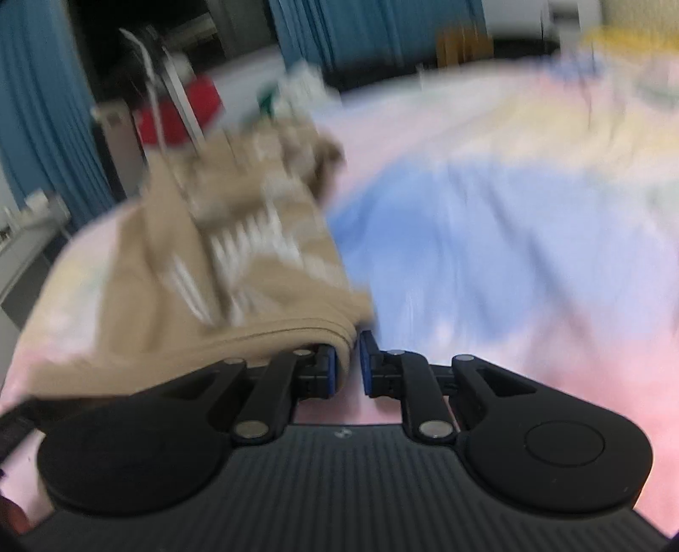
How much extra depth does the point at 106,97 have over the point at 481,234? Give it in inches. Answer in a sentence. It's 44.3 in farther away.
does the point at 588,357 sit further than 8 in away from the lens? no
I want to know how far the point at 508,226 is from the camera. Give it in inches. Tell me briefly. Approximately 8.9 in.
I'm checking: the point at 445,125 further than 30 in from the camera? no
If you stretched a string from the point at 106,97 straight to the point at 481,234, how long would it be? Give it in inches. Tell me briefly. Estimated: 87.8 in.
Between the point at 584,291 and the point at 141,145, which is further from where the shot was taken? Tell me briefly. The point at 141,145, by depth.
